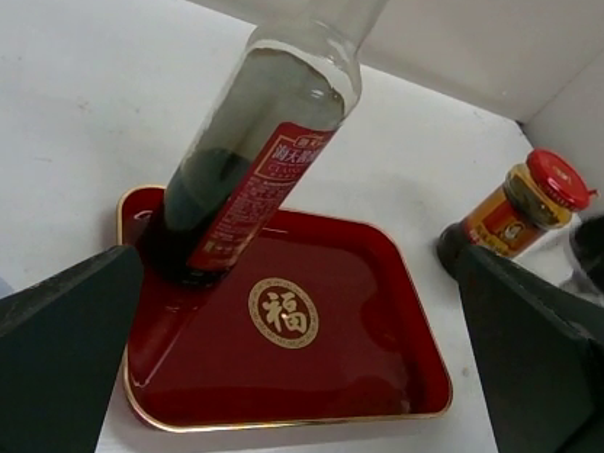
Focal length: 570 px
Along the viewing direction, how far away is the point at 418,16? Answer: 716 mm
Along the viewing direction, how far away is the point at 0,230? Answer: 333 mm
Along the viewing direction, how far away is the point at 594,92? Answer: 851 mm
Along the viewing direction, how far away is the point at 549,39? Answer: 796 mm
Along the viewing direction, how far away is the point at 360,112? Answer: 643 mm
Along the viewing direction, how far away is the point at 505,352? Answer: 112 mm
